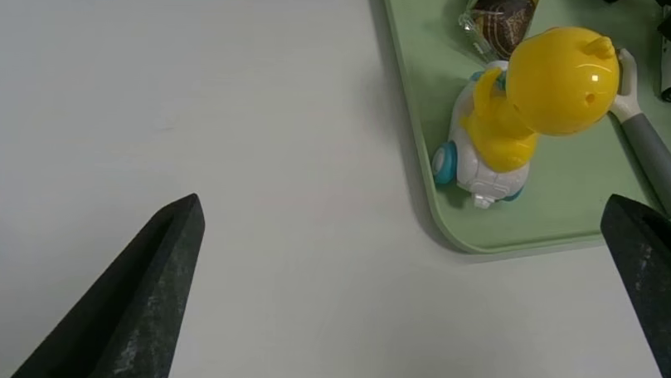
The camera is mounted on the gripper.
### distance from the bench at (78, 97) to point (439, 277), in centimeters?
22.6

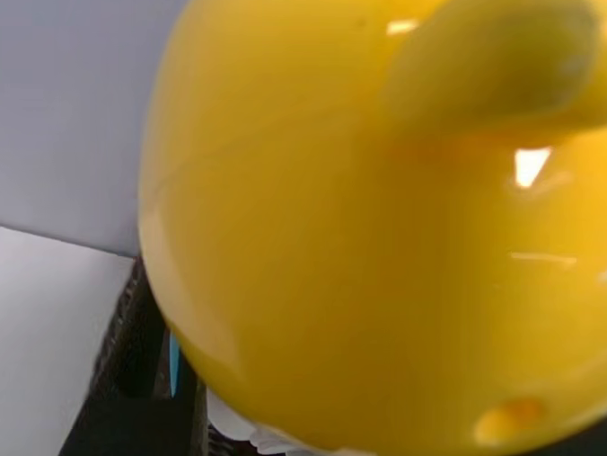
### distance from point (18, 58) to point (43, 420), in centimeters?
22.1

